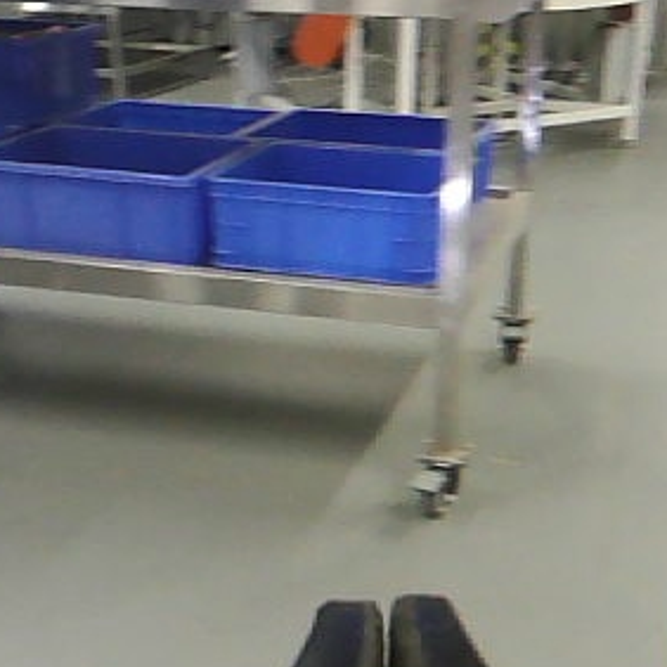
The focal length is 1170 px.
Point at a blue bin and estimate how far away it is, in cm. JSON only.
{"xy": [313, 211], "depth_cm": 200.3}
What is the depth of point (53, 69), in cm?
250.2
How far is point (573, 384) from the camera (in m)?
2.574
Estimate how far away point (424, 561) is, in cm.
191.5
